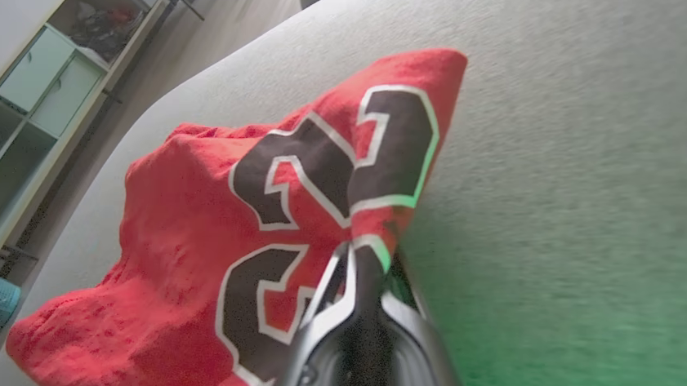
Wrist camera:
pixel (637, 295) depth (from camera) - 0.107 metres
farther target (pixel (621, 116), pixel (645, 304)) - pixel (621, 116)
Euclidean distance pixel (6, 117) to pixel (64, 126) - 0.233 metres
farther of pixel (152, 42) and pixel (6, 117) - pixel (152, 42)
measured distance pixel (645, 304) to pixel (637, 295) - 0.003 metres
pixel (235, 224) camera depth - 0.171 metres
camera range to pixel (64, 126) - 2.059 metres
